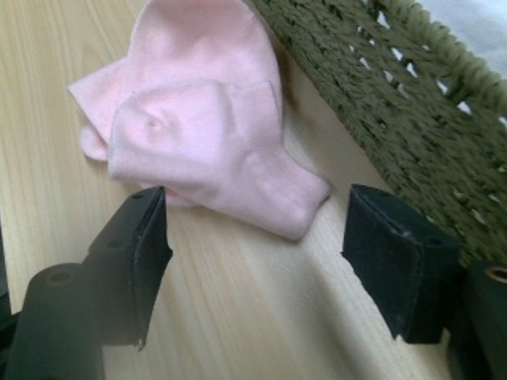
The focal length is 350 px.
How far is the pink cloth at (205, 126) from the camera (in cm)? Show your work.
Physical size ≈ 8.6 cm
Edges: (108, 166), (280, 96)
Apparent size = √((280 - 108)² + (166 - 96)²) = 186 px
Distance from the camera = focal length × physical size / apparent size = 350 × 8.6 / 186 = 16.2 cm
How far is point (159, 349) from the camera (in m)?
0.142
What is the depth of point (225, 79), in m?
0.174
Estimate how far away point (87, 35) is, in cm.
23.0
